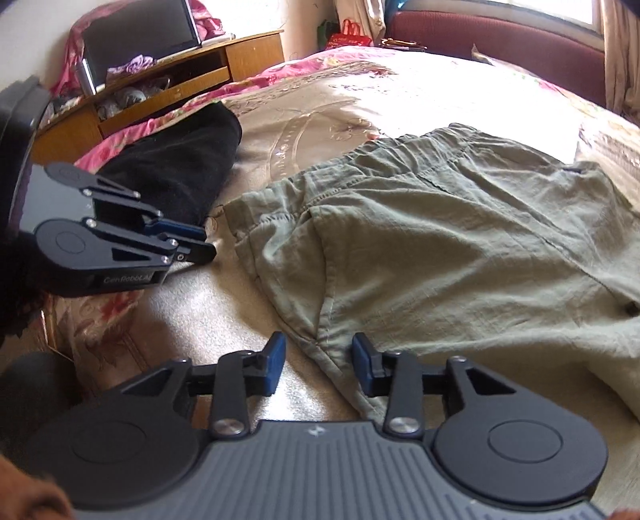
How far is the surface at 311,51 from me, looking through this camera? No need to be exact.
Approx. 195 cm

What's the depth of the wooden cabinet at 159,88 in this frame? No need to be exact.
Approx. 100 cm

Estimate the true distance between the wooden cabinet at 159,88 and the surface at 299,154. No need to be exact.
Approx. 115 cm

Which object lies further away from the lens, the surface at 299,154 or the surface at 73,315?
The surface at 299,154

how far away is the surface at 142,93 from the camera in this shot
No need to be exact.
Approx. 92 cm

